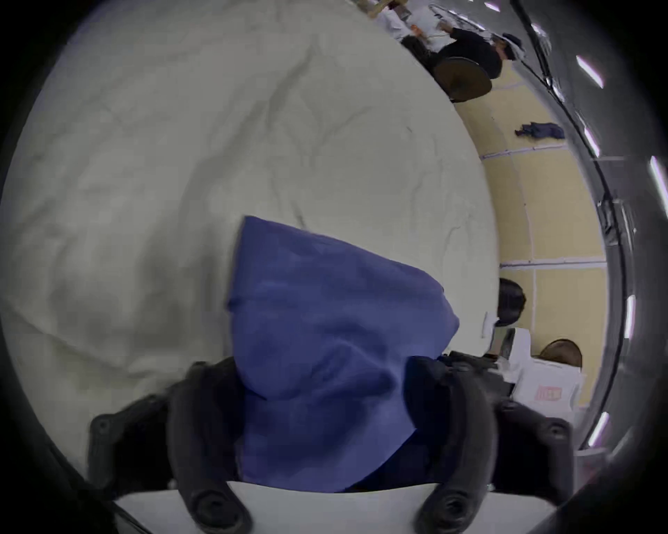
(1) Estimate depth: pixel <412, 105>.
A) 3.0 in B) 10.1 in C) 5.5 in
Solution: B) 10.1 in
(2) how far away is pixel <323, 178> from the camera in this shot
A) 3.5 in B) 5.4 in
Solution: B) 5.4 in
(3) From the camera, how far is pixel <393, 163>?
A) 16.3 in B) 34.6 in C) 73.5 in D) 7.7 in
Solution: D) 7.7 in
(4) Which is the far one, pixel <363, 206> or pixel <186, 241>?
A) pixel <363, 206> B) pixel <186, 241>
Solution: A) pixel <363, 206>
